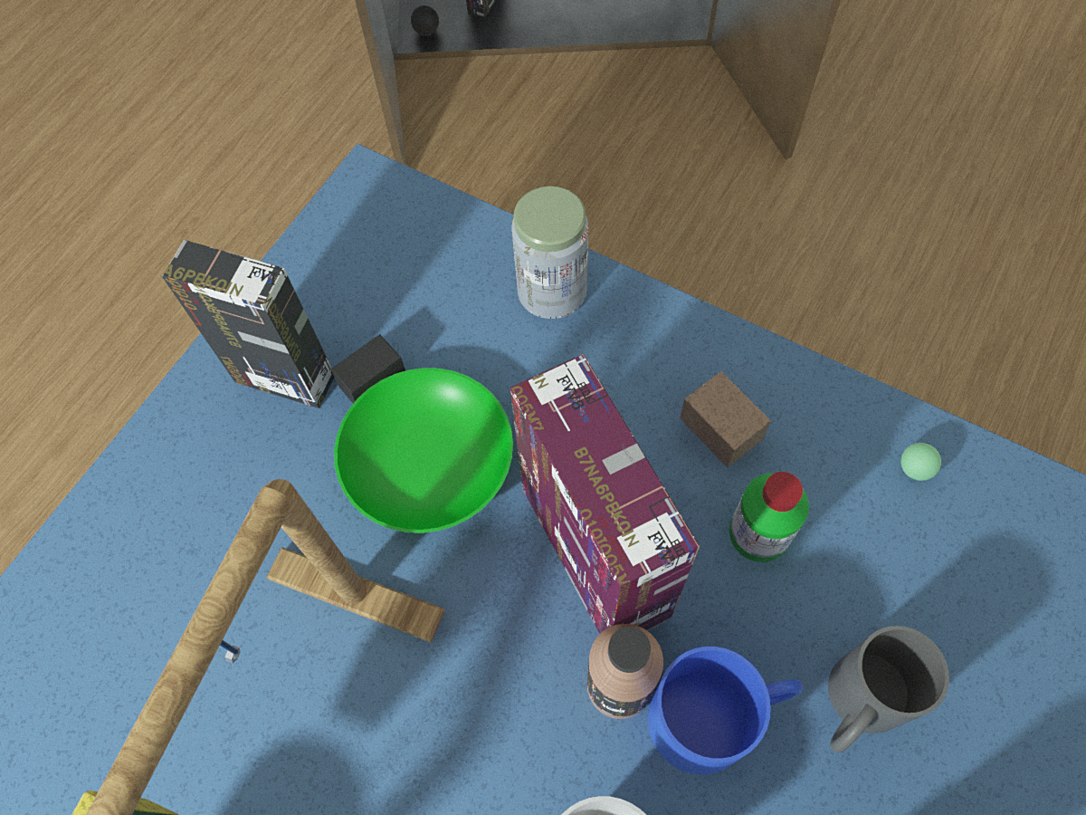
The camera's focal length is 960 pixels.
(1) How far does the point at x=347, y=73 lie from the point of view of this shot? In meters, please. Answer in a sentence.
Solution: The range from the camera to the point at x=347, y=73 is 1.933 meters.
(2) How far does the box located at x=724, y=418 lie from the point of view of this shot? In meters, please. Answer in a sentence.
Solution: The range from the camera to the box located at x=724, y=418 is 0.875 meters.
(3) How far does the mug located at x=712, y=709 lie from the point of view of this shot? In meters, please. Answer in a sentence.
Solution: The range from the camera to the mug located at x=712, y=709 is 0.803 meters.
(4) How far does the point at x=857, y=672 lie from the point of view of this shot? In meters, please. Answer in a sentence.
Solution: The range from the camera to the point at x=857, y=672 is 0.728 meters.
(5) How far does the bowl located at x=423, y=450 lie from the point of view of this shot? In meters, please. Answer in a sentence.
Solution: The range from the camera to the bowl located at x=423, y=450 is 0.912 meters.
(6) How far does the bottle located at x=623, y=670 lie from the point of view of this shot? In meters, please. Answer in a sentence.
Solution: The range from the camera to the bottle located at x=623, y=670 is 0.681 meters.
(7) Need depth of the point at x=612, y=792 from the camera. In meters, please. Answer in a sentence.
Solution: The point at x=612, y=792 lies at roughly 0.781 meters from the camera.
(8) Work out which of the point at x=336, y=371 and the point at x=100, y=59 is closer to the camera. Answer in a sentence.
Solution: Weighing the point at x=336, y=371 against the point at x=100, y=59 for camera distance, the nearer is the point at x=336, y=371.
